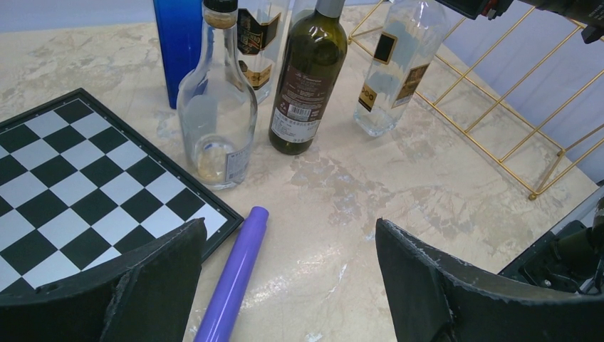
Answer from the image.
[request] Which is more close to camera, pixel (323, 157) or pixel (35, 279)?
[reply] pixel (35, 279)
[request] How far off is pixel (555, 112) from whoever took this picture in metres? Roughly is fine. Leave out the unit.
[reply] 0.67
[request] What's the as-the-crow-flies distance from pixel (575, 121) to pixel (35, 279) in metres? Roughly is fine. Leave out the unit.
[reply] 0.96
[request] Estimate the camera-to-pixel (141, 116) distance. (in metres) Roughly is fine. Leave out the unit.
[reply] 0.47
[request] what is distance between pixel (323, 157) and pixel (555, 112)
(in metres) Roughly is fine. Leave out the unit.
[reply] 0.56
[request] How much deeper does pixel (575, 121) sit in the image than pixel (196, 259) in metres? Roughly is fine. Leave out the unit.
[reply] 0.54
